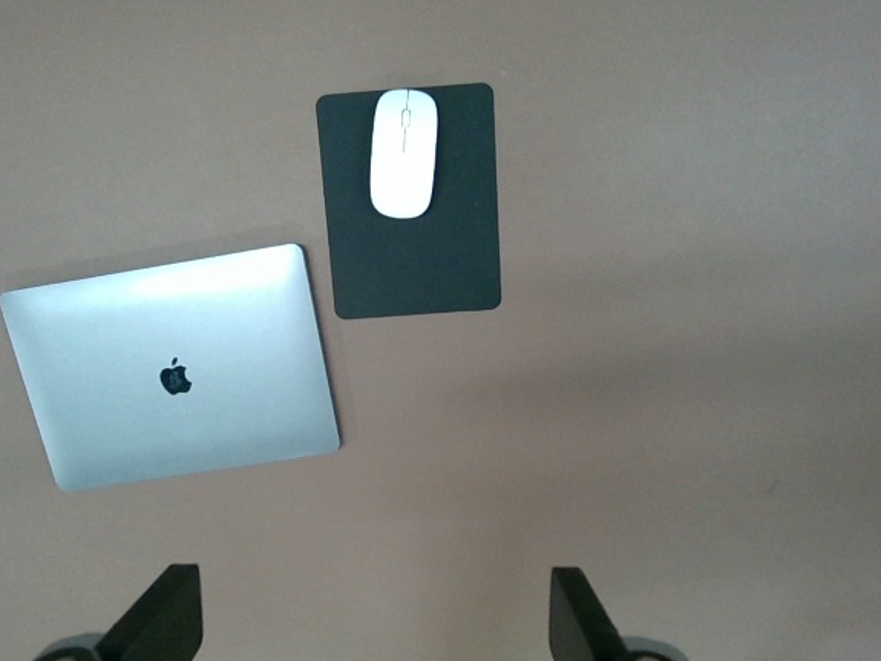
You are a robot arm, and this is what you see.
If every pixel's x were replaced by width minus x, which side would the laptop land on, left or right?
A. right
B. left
A
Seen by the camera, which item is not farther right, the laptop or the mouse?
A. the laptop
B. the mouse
A
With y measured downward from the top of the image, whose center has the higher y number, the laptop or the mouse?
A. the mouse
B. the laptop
B
